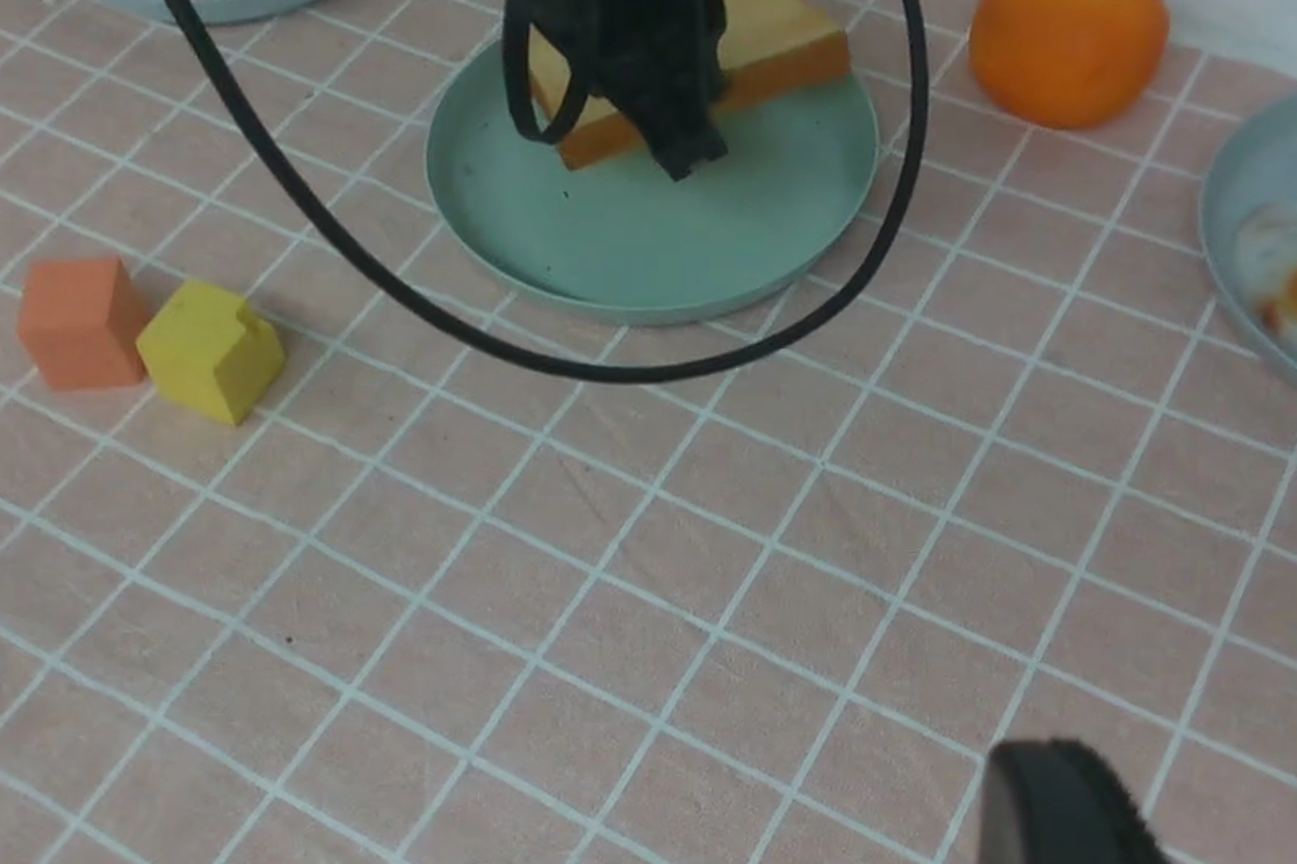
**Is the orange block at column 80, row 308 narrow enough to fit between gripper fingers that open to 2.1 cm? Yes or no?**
No

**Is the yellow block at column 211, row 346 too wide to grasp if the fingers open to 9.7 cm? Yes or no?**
No

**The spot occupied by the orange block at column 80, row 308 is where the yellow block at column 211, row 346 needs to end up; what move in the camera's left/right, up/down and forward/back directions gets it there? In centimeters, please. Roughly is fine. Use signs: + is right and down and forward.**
-5, -2, 1

